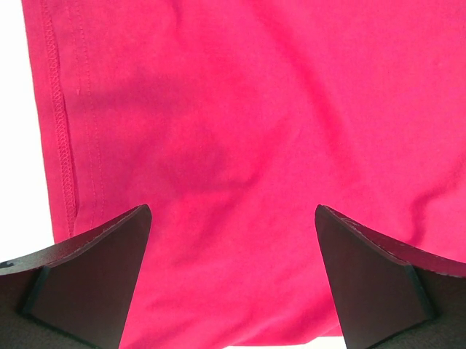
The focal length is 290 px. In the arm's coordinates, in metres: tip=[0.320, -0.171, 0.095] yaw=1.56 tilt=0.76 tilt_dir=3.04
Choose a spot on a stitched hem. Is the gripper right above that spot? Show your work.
Stitched hem: at (62, 146)
Going straight down, the gripper lands at: (224, 187)
Error right in the picture ~ -0.123 m
Error up in the picture ~ 0.034 m
Picture right, in the arm's axes = (cos(yaw), sin(yaw)) = (cos(1.56), sin(1.56)) = (0.011, 1.000)
Picture up, in the arm's axes = (-sin(yaw), cos(yaw)) = (-1.000, 0.011)
Move = error right * picture right + error up * picture up = -0.123 * (0.011, 1.000) + 0.034 * (-1.000, 0.011) = (-0.035, -0.123) m
Goal = tip + move = (0.320, -0.171) + (-0.035, -0.123) = (0.285, -0.294) m
Distance to move = sqrt((-0.035)**2 + (-0.123)**2) = 0.128 m
Lined up (within 0.02 m)? 0.128 >= 0.02, so no
